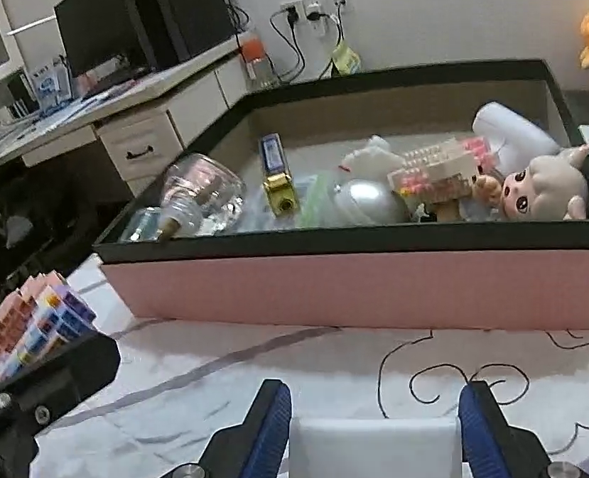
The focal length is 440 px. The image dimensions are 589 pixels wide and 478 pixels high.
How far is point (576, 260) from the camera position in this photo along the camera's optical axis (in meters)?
0.141

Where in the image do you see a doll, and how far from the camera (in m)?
[538, 187], 0.164 m

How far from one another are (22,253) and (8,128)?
734 millimetres

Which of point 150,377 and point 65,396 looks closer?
point 65,396

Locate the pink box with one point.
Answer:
(366, 285)

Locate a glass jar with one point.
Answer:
[202, 194]

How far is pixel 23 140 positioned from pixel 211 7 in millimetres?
934

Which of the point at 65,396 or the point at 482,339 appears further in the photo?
the point at 482,339

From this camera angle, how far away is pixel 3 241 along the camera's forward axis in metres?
1.532

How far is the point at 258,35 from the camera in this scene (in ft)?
4.576

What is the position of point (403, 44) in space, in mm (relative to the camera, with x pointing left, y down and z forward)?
(-313, -612, 1240)

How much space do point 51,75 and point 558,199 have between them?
233.1 cm

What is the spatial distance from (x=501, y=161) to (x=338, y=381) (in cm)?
14.2

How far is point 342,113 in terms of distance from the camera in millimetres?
381

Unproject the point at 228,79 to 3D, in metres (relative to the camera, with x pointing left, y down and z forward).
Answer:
(0.218, -0.497, 1.299)

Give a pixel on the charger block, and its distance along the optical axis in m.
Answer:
(376, 456), 0.105 m

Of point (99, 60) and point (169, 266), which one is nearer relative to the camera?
point (169, 266)

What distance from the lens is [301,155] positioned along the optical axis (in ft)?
1.248

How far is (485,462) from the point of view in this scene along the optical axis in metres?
0.080

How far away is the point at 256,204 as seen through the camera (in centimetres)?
26.6

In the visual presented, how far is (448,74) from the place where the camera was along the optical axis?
1.080ft
